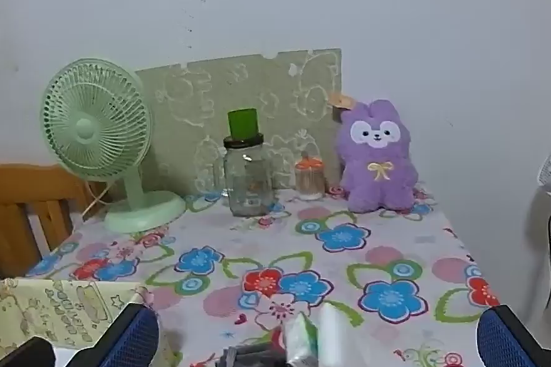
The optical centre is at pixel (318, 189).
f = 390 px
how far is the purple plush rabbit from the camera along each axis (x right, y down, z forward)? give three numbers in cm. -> (10.2, -10.3, 68.0)
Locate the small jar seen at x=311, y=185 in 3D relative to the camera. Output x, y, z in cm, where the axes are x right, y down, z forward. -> (-1.0, -2.4, 74.2)
